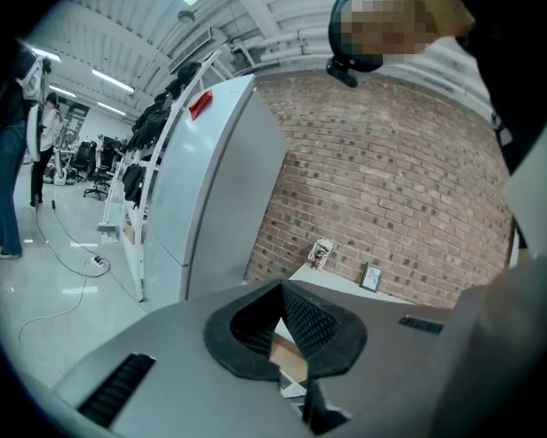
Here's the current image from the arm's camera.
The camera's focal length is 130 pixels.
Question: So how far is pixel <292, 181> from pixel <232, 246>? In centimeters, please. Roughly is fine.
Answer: 58 centimeters

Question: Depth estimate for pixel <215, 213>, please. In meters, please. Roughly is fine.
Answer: 0.54 meters

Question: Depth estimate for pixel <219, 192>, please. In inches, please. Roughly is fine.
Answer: 20 inches

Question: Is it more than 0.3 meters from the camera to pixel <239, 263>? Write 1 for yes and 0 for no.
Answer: 1

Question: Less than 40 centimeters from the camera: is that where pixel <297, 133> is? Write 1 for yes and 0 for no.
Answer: 0

